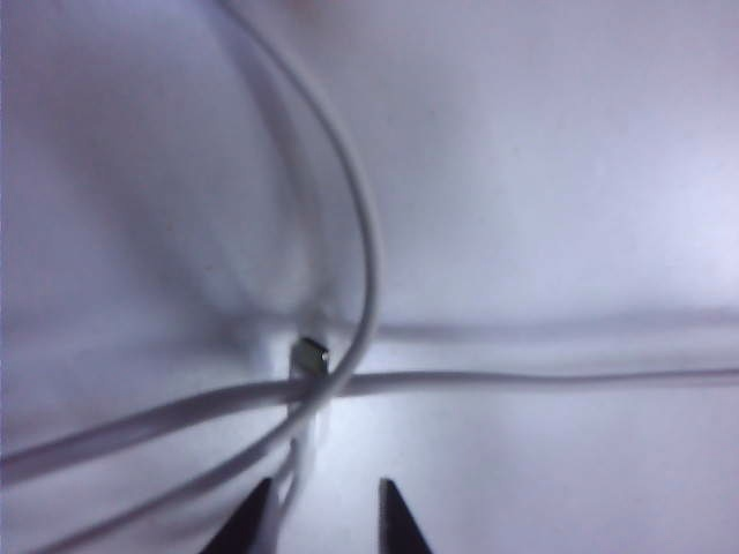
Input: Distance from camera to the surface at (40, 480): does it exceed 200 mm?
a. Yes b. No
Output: b
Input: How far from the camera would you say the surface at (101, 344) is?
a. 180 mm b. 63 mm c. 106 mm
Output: c
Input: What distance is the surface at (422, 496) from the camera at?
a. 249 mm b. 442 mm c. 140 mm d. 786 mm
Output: c
